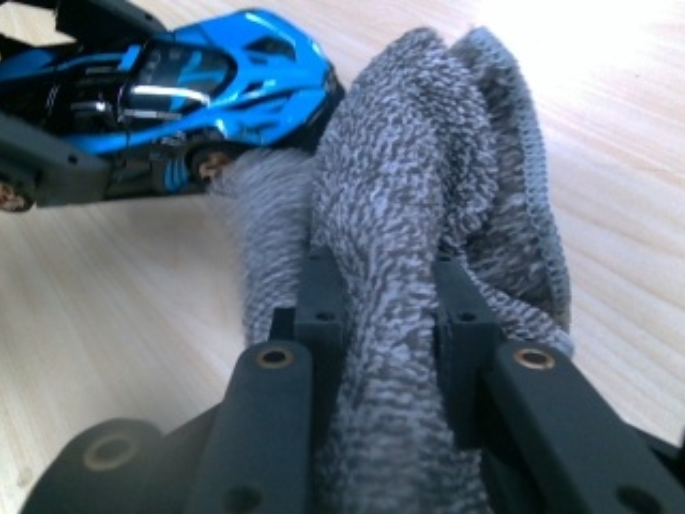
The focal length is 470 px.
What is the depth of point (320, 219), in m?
0.113
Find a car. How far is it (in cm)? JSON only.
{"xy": [223, 88], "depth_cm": 14.6}
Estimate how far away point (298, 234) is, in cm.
12.7
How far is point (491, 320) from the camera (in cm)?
7.6
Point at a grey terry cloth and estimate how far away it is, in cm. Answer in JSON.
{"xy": [422, 178], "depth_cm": 9.6}
